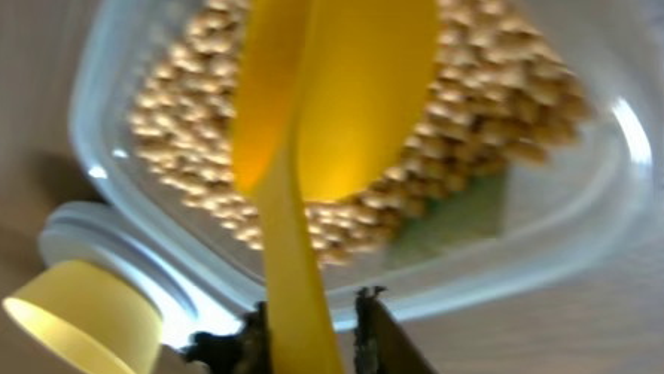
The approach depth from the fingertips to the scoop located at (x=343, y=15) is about 3.6 centimeters.
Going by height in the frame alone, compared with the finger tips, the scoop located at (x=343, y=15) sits higher.
